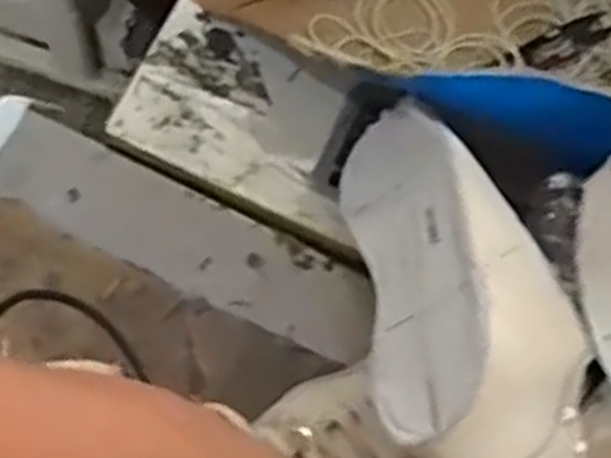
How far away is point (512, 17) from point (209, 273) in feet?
0.891

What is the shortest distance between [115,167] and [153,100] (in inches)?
2.04

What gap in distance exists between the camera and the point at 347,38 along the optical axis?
2.143 ft

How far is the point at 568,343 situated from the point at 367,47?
0.273 m

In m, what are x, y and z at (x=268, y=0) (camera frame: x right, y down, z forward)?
(-0.026, -0.158, 0.649)

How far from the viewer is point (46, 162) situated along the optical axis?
0.623 metres

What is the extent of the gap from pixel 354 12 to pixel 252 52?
3.06 inches

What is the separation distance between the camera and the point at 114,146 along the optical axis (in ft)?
2.029

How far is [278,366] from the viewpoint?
57.8cm

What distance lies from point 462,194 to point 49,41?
999 mm

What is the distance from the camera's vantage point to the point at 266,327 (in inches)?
23.67

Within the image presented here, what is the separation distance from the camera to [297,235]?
0.615 metres

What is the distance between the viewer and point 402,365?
0.458m

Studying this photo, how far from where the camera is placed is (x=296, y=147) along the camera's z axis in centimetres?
62.6

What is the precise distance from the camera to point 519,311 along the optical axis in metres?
0.456

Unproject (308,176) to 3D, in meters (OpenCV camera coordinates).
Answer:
(0.000, -0.034, 0.619)

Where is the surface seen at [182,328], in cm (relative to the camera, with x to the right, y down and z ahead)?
(-7.7, 6.1, 58.3)
